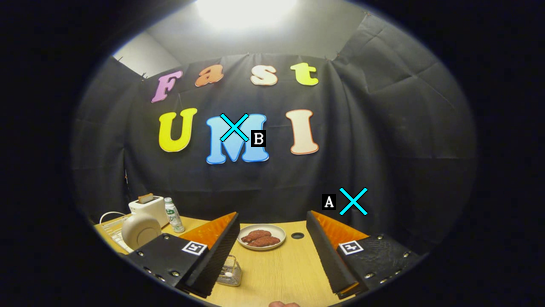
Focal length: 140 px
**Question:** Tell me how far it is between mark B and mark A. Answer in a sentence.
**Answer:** My estimate is 850 millimeters.

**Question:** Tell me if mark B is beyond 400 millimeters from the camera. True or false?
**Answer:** true

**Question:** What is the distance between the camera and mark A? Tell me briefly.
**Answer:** Looks like 712 millimeters.

